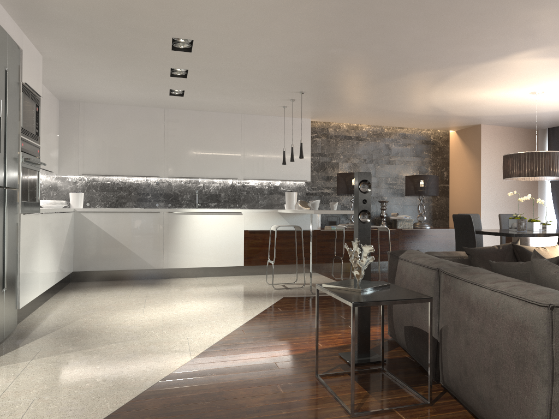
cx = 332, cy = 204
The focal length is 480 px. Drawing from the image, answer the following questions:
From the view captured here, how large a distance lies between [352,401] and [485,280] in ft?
2.88

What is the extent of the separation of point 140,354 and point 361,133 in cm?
604

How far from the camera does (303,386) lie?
2748 millimetres

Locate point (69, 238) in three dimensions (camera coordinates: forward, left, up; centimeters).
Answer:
(614, 336, -43)

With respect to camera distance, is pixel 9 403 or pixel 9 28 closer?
pixel 9 403

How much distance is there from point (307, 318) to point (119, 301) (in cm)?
219

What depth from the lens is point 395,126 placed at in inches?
337

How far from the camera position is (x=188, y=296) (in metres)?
5.50

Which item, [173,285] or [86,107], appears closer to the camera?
[173,285]

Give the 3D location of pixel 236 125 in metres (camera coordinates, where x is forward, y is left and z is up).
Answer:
(7.51, 1.50, 1.24)

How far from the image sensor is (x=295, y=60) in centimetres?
479

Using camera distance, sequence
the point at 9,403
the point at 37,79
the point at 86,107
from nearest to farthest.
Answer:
the point at 9,403 → the point at 37,79 → the point at 86,107

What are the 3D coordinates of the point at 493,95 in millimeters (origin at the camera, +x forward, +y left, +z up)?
(6194, -2077, 1414)

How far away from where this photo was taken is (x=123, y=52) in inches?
181

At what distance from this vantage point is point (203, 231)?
700cm

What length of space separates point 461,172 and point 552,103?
242 cm

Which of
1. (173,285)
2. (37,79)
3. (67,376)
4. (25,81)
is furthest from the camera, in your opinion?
(173,285)

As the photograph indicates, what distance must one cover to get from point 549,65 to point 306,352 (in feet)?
12.3

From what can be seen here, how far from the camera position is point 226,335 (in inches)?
151

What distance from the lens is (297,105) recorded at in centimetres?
690

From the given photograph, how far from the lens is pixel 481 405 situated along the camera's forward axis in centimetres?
216

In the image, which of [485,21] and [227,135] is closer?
[485,21]

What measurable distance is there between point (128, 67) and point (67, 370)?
10.8ft
